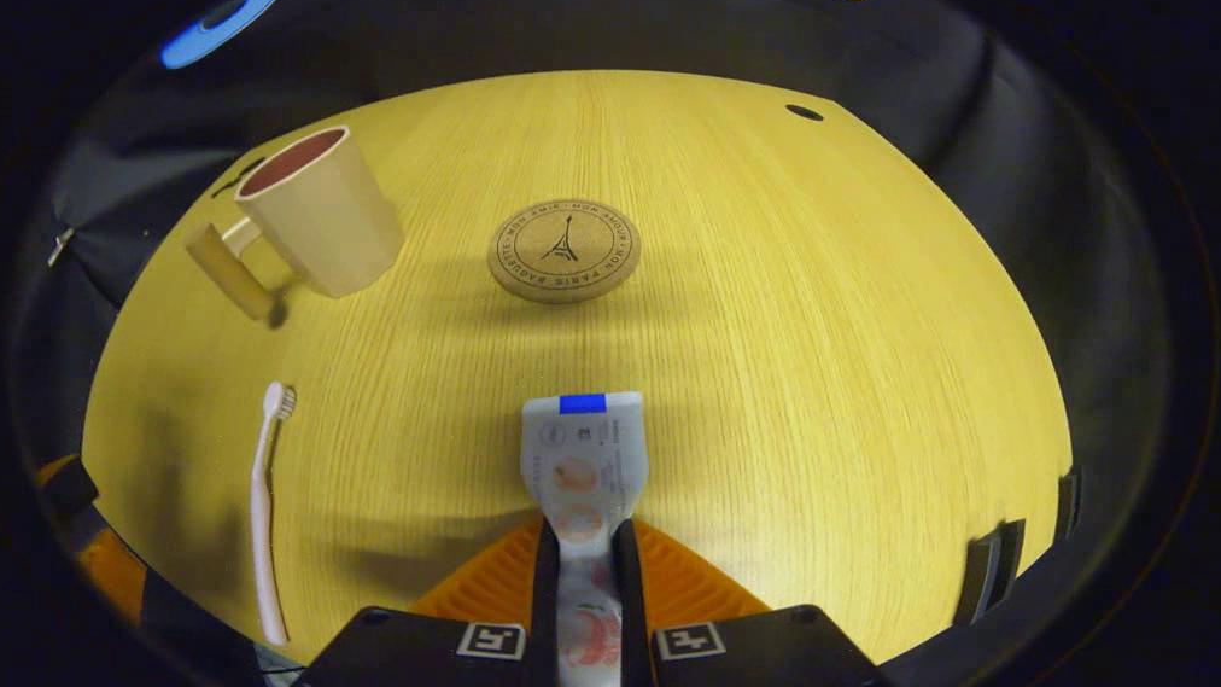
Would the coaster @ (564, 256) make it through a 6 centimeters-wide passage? nope
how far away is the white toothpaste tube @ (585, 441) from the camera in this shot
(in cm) around 14.0 centimeters
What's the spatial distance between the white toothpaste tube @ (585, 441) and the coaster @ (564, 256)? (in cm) around 13.5 centimeters
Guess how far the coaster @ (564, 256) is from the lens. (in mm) around 225 millimeters
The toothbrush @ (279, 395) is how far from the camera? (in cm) around 17.4 centimeters
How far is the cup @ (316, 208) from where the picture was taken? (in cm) around 15.4 centimeters
